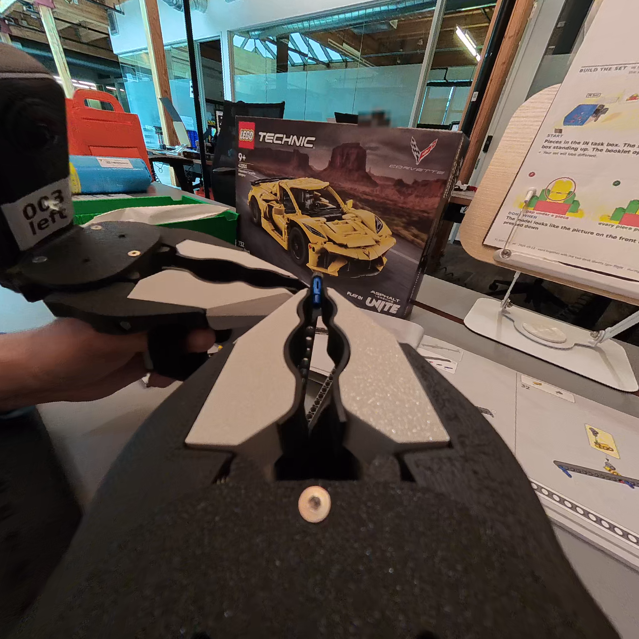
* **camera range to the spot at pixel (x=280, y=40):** 4.30 m
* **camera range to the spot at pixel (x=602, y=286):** 0.32 m
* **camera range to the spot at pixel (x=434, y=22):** 2.86 m
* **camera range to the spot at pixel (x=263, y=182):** 0.49 m
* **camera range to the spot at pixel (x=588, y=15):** 2.44 m
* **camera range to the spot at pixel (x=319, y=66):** 4.05 m
